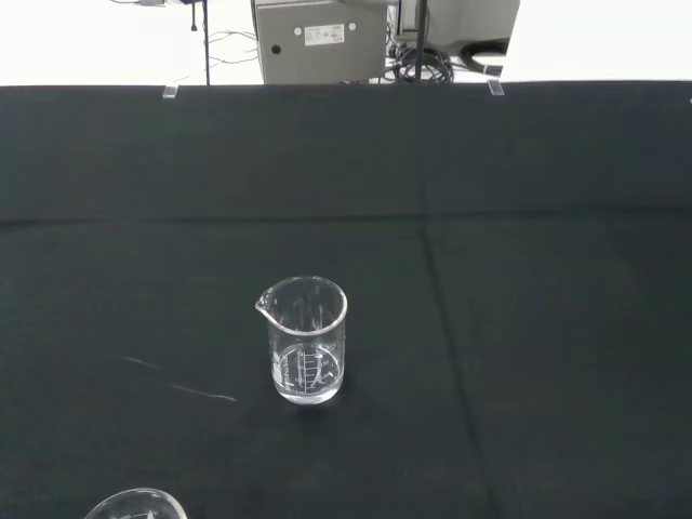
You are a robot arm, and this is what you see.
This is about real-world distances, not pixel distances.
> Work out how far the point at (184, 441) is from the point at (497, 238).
41.0 centimetres
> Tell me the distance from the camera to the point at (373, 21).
215.2 centimetres
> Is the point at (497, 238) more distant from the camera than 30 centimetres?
yes
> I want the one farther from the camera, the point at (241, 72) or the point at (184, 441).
the point at (241, 72)
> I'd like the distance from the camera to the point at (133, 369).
60.8 centimetres
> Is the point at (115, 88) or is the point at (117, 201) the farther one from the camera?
the point at (115, 88)
